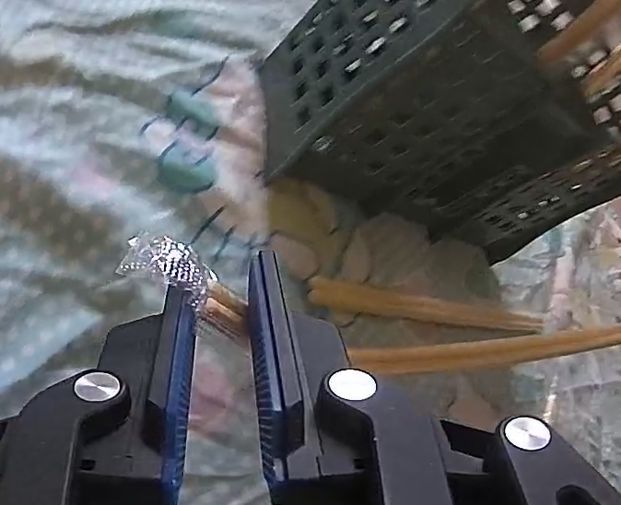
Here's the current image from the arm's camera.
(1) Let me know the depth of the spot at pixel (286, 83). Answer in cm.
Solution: About 23.5 cm.
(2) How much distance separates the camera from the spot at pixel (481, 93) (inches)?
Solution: That's 7.8 in.
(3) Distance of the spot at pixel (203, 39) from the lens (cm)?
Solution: It's roughly 23.4 cm from the lens.
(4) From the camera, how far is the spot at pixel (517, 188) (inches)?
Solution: Estimated at 10.3 in.
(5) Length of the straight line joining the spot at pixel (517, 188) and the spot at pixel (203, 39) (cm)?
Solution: It's about 16.3 cm.
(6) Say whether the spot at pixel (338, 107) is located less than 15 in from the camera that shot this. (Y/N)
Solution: Y
